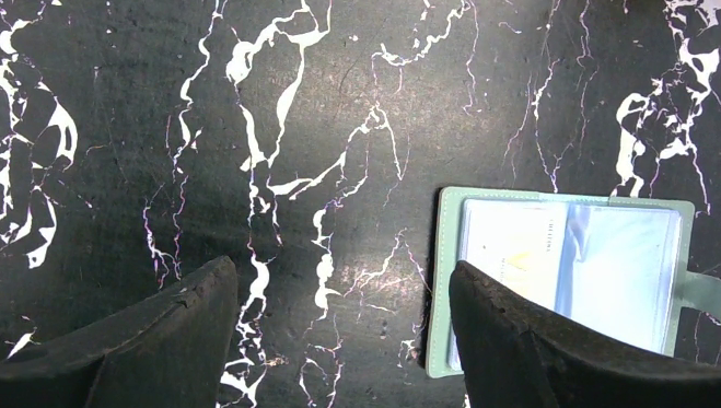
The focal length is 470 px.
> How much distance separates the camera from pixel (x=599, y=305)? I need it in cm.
27.2 cm
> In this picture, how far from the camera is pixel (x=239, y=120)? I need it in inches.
9.1 in
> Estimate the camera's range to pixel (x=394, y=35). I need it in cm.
24.2 cm
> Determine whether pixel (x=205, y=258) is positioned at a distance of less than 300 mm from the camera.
yes
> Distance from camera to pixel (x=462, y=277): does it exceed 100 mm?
yes
